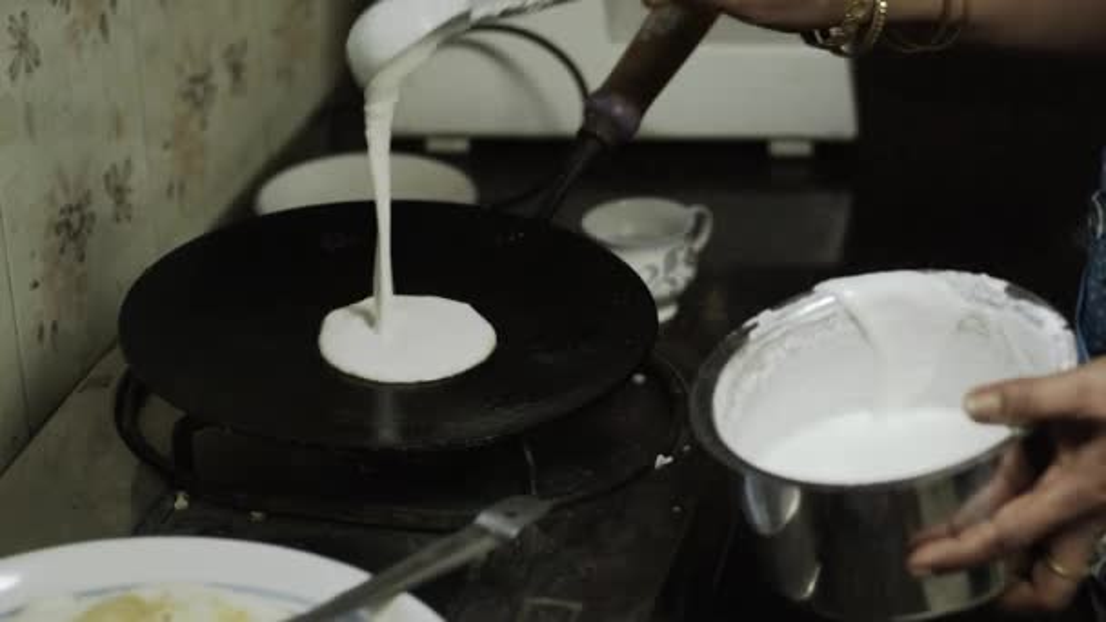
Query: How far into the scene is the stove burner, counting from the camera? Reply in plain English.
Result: 1.26 metres from the camera.
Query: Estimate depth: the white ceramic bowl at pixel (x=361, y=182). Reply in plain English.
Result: That's 1.56 metres.
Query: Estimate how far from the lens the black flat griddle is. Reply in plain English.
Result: I'd estimate 1.35 metres.
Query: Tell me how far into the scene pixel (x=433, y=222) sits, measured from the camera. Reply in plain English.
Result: Roughly 1.39 metres from the viewpoint.
